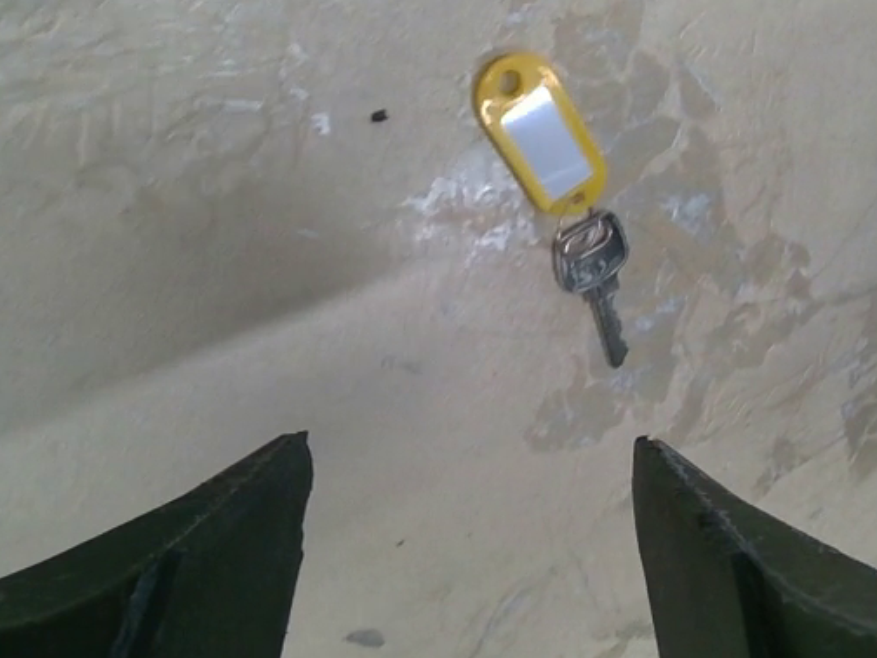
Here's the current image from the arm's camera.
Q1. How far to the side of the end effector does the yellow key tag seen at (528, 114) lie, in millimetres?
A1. It's 13 mm right.

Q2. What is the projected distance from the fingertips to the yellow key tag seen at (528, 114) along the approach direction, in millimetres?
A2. I'd say 87 mm.

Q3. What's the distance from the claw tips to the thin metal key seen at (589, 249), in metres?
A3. My estimate: 0.091 m.

